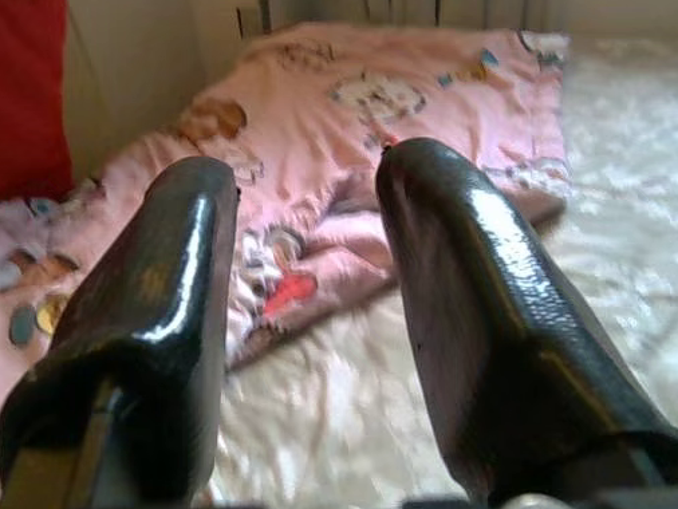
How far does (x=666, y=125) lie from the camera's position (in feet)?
2.87

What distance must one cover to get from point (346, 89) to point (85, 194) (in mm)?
500

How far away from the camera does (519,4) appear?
3.952 feet

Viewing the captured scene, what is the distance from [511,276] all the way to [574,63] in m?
1.16

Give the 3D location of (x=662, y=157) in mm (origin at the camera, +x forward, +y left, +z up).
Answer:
(809, -470, 142)

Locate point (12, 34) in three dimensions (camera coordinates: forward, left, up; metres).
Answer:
(0.635, 0.405, 0.273)

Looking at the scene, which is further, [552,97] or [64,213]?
[552,97]

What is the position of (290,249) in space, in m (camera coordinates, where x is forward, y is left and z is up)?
(0.613, 0.056, 0.005)

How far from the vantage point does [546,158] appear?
789 millimetres

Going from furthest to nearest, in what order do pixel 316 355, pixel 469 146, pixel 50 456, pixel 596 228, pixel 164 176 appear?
pixel 469 146
pixel 596 228
pixel 316 355
pixel 164 176
pixel 50 456

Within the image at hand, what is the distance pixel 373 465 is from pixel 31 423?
0.43 meters

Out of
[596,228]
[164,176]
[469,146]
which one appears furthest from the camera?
[469,146]

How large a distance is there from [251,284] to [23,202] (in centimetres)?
46.3

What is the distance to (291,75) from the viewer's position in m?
1.05

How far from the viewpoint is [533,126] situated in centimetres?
86.4

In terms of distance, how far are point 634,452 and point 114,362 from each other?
62 millimetres

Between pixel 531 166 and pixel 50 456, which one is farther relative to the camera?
pixel 531 166

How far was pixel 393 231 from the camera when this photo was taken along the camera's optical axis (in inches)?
3.84

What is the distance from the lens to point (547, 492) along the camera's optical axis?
0.07 metres

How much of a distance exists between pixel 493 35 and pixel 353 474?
3.008 feet

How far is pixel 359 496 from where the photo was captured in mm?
435

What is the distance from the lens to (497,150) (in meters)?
0.81
